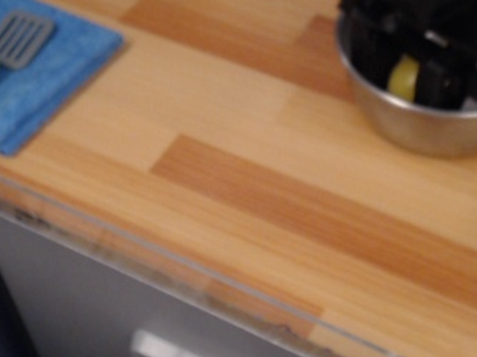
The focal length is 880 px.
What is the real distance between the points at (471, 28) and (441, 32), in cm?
1.5
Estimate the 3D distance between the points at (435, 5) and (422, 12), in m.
0.007
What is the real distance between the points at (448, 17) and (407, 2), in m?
0.021
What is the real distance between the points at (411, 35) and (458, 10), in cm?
2.7
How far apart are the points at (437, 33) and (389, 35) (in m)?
0.040
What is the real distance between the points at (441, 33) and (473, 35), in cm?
1.4
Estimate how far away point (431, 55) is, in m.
0.418
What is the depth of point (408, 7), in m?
0.407
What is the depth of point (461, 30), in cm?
40.0
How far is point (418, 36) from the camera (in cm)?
42.6
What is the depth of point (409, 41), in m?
0.426
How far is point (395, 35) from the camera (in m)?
0.433
